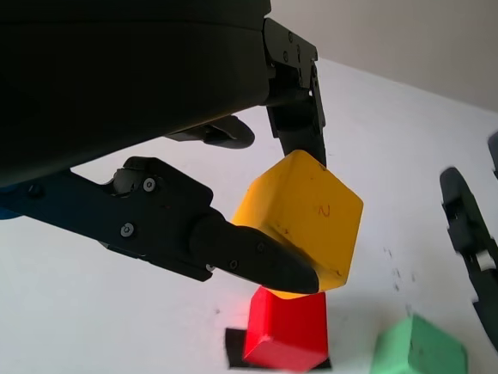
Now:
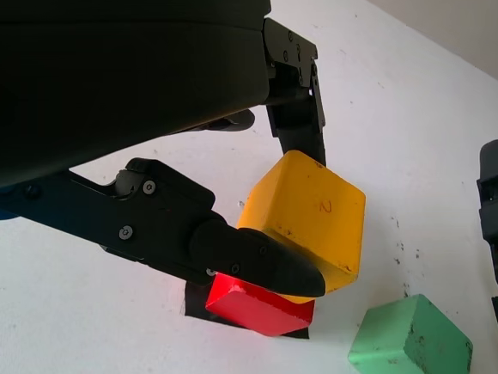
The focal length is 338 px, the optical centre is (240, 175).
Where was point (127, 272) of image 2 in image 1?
[176, 341]
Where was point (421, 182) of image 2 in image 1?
[404, 212]
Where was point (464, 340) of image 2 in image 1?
[460, 347]
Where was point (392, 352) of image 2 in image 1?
[400, 367]
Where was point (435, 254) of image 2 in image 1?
[429, 274]
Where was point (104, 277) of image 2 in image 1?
[159, 348]
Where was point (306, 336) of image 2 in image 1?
[330, 367]
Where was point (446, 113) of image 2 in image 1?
[415, 145]
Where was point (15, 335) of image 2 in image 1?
out of view
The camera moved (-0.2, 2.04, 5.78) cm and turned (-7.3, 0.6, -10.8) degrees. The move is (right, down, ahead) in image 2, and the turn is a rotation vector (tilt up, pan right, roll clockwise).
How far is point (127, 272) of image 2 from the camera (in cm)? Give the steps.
In image 1: (176, 341)
Lens distortion: small
Without the rotation = (176, 341) rotated by (7.3, -0.6, 10.8) degrees = (151, 277)
Parallax in x = 151 - 127 = 24 px
Pixels from centre = 151 - 240 = -89 px
Depth = (focal length * move right - pixels from centre * move ahead) / parallax = (338 * (-0.2) - (-89) * 5.78) / 24 = (-67.6 - (-514.42)) / 24 = 446.82 / 24 = 18.6 cm
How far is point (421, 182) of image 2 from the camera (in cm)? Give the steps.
In image 1: (404, 212)
Lens distortion: small
Without the rotation = (404, 212) rotated by (7.3, -0.6, 10.8) degrees = (392, 198)
Parallax in x = 392 - 421 = -29 px
Pixels from centre = 392 - 240 = 152 px
Depth = (focal length * move right - pixels from centre * move ahead) / parallax = (338 * (-0.2) - 152 * 5.78) / (-29) = (-67.6 - 878.56) / (-29) = -946.16 / (-29) = 32.6 cm
